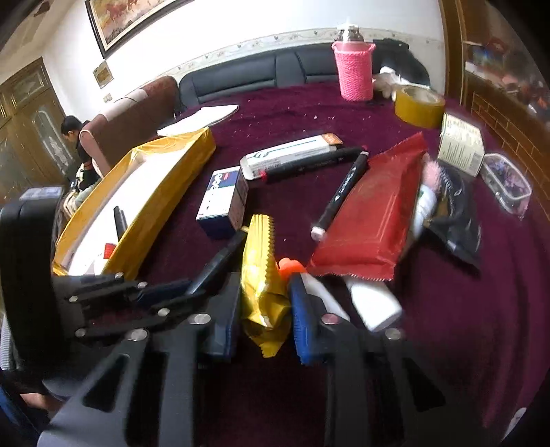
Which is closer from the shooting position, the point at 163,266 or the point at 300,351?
the point at 300,351

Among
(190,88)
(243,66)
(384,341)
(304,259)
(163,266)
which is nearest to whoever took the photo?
(384,341)

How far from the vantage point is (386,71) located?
348mm

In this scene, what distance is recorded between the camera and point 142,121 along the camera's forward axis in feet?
3.91

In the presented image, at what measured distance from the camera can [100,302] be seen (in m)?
0.12

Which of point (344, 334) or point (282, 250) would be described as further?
point (282, 250)

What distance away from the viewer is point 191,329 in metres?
0.07

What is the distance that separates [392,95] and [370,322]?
1.625 ft

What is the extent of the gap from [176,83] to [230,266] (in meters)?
1.93

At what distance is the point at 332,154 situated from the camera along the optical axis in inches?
9.59

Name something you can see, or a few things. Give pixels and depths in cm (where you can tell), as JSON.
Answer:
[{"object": "maroon cloth", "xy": [463, 326]}, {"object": "yellow snack bag", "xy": [262, 274], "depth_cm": 10.4}]

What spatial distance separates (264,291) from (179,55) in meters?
2.00

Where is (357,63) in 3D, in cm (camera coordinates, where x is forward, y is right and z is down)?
(30.0, 18.7, -32.6)

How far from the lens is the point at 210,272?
16.4 centimetres

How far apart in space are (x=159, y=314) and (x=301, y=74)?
1423 mm

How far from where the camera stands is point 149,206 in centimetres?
22.1

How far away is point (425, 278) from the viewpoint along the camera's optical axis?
0.430 ft

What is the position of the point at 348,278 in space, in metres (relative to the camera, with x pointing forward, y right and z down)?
(0.136, 0.059, 0.037)
